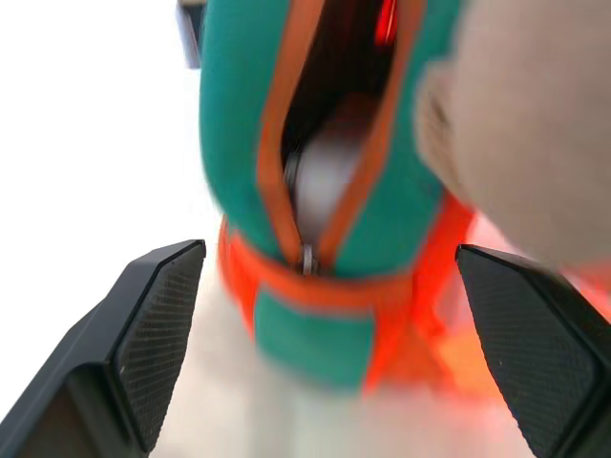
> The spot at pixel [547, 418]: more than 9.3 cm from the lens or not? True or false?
False.
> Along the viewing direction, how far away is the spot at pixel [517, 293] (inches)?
3.0 in or so.
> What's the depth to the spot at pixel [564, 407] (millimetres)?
62 mm or so.
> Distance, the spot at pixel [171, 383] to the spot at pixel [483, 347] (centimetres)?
~7.3 cm
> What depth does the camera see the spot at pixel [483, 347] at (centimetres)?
Maybe 9.2 cm.
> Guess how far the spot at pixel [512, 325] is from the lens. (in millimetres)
The spot at pixel [512, 325] sits about 78 mm away.
